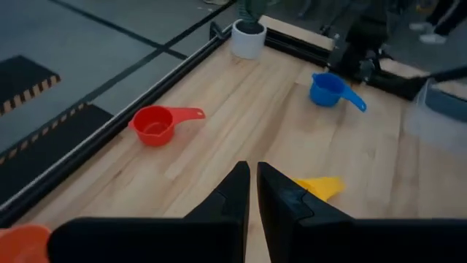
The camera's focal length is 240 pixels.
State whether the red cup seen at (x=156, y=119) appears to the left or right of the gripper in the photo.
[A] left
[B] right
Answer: A
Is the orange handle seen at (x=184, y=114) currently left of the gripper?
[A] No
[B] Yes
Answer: B
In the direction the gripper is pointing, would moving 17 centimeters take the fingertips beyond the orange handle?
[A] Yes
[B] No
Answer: B
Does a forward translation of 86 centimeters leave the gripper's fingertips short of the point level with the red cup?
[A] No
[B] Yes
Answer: A
